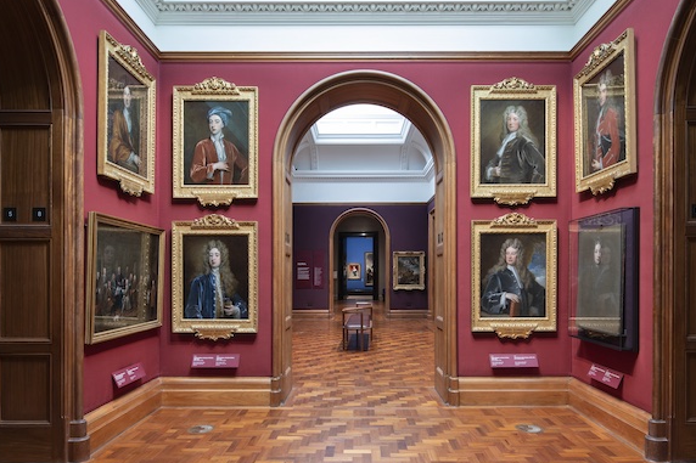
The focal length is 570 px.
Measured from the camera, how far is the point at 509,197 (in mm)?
7620

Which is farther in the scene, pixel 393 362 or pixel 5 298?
pixel 393 362

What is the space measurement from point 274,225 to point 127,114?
2.29 meters

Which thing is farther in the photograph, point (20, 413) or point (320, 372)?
point (320, 372)

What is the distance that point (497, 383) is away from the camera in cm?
756

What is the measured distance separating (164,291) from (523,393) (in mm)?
4999

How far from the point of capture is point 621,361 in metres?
6.12

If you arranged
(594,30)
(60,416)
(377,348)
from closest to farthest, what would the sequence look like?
1. (60,416)
2. (594,30)
3. (377,348)

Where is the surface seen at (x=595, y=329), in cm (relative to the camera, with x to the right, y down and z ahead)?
(290, 115, 655)

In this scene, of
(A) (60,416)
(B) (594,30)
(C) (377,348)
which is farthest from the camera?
(C) (377,348)

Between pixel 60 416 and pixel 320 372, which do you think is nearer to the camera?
pixel 60 416

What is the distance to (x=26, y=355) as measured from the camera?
546cm

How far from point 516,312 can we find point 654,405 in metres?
2.41

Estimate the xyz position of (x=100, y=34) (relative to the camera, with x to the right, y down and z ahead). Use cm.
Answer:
(-260, -208, 605)

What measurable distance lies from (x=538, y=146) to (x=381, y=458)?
4573 millimetres

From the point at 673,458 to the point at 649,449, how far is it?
211mm

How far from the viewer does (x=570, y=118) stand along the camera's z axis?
25.0 feet

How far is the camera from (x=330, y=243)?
21031 millimetres

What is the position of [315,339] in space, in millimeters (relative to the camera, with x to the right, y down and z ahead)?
(-797, 2707, 14342)

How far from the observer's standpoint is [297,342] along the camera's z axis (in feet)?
45.7

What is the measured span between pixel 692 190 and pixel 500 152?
2759mm

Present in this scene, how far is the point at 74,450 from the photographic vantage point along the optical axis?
5.49 metres

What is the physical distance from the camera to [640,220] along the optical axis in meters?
5.71
